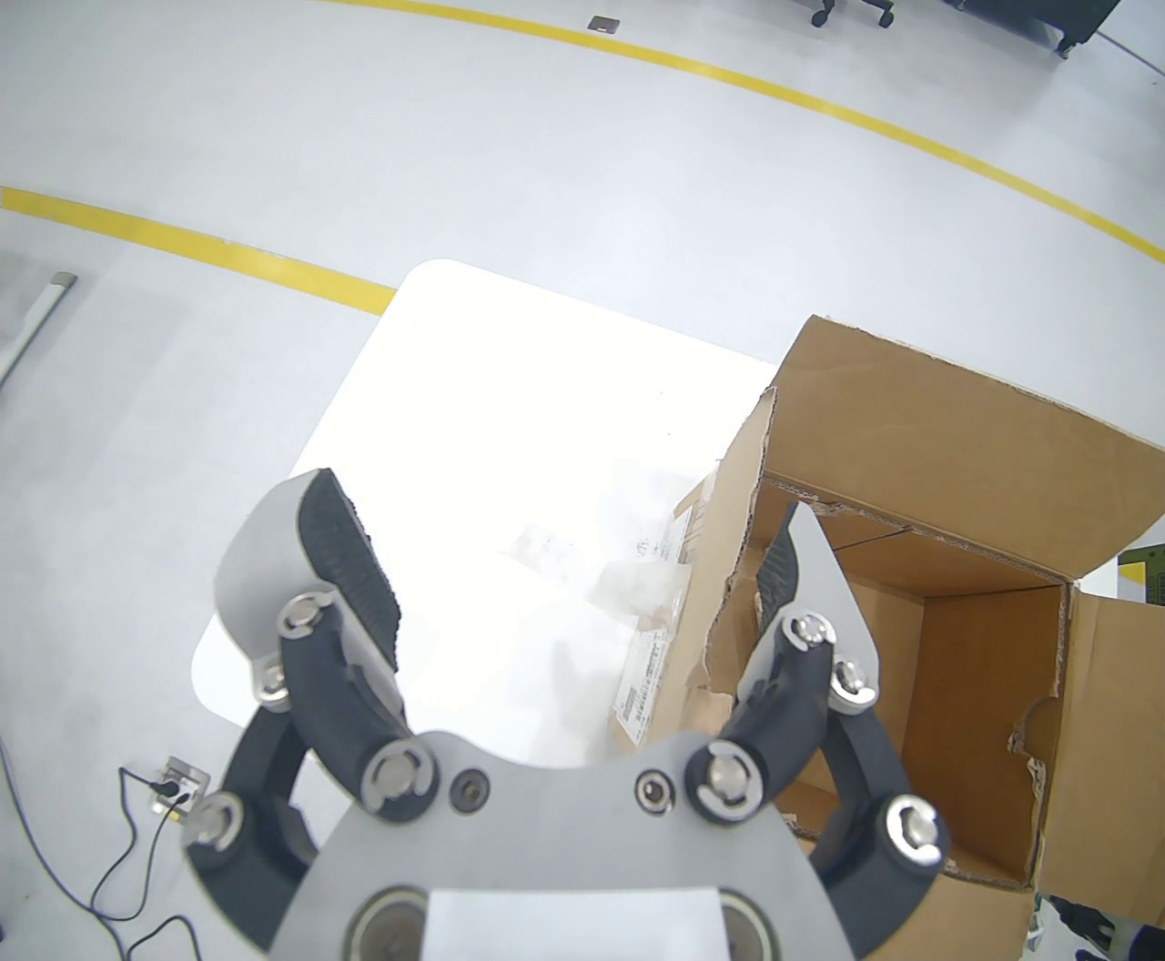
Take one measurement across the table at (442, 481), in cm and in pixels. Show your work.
Actual size ≈ 38.4 cm
Endpoints: (317, 426), (620, 559)
Apparent size = sqrt((620 - 317)^2 + (559 - 426)^2) = 331 px
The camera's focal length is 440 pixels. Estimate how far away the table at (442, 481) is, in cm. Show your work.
Distance from the camera = focal length * actual size / apparent size = 440 * 38.4 / 331 = 51.0 cm
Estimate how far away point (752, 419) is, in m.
0.24
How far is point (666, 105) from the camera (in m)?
1.54
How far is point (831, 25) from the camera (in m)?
1.76
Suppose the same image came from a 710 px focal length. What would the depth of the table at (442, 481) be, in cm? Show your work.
Distance from the camera = focal length * actual size / apparent size = 710 * 38.4 / 331 = 82.4 cm
